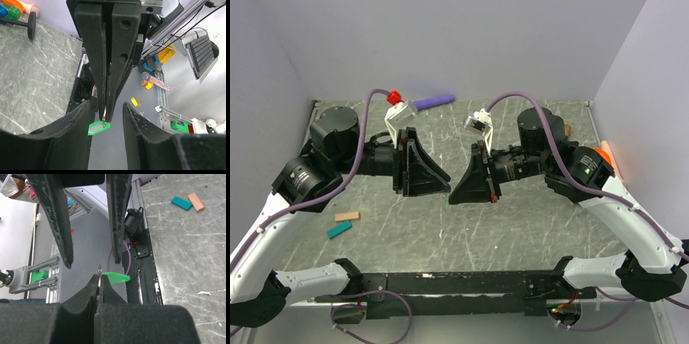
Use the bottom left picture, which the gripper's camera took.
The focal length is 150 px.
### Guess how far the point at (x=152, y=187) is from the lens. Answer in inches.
26.5 inches.

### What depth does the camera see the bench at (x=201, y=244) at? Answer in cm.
49.6 centimeters.

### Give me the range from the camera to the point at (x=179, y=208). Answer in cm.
57.5 centimeters.

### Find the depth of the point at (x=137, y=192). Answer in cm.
70.2 centimeters.

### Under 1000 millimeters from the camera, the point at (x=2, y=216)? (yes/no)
No.

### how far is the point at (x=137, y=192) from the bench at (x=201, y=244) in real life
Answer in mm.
370 millimeters.

